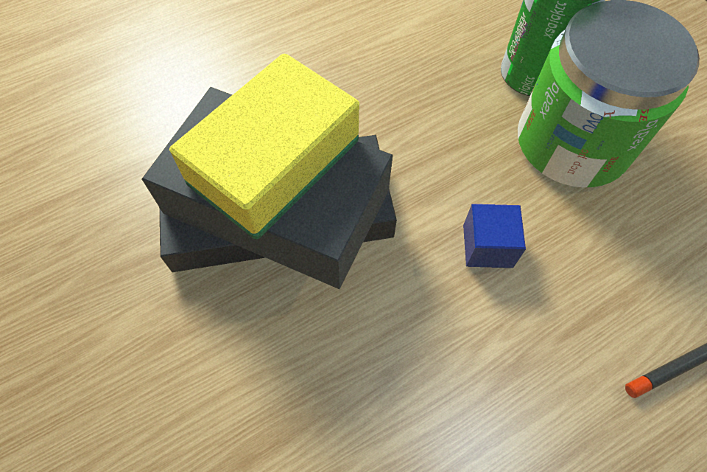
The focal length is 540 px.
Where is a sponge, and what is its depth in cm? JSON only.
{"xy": [268, 144], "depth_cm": 29.1}
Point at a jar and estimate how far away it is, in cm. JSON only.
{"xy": [606, 91], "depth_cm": 32.2}
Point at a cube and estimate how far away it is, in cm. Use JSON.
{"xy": [493, 236], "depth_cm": 35.2}
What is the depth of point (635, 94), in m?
0.317
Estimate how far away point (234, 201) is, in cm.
27.7
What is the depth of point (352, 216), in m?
0.313
